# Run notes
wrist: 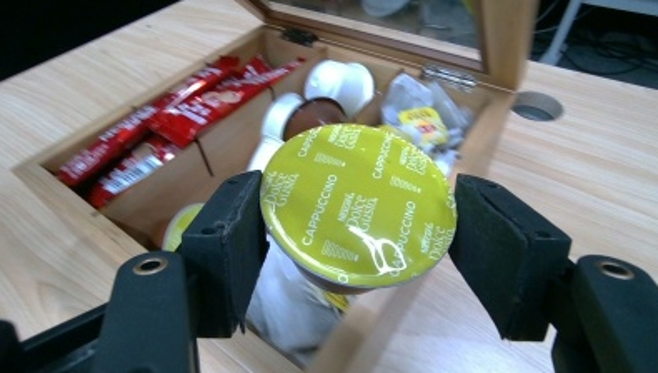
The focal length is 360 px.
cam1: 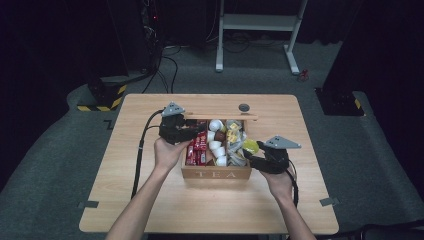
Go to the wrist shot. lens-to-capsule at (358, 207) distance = 0.082 m
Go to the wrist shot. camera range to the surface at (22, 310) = 0.235 m
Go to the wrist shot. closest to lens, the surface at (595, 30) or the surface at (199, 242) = the surface at (199, 242)
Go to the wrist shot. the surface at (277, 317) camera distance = 0.148 m
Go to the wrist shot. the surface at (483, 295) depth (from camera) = 0.081 m
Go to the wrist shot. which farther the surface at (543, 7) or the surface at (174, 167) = the surface at (543, 7)
